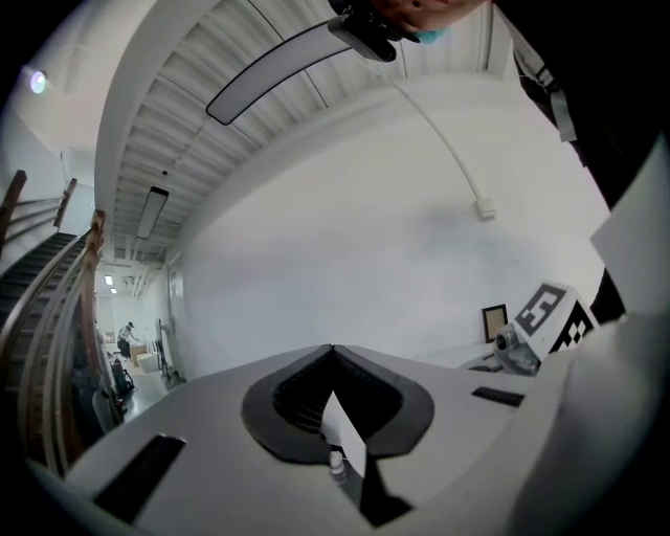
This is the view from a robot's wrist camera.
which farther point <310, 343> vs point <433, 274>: point <310, 343>
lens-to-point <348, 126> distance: 85 cm
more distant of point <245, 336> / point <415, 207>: point <245, 336>
